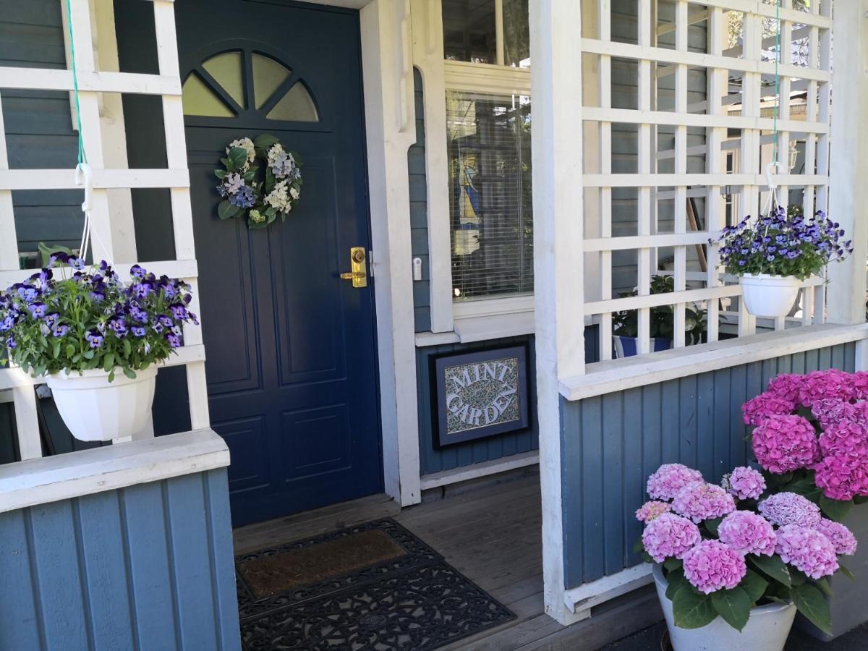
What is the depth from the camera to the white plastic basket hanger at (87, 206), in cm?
150.3
